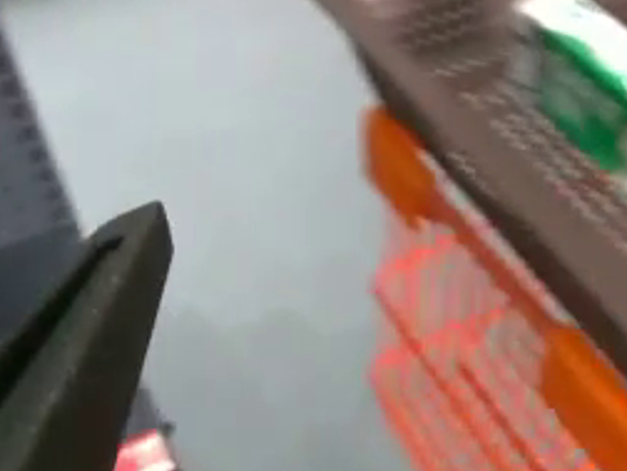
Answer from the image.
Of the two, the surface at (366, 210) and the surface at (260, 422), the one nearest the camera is the surface at (260, 422).
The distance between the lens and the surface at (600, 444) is 1.1 feet.
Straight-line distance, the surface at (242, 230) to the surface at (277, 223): 0.2 feet.
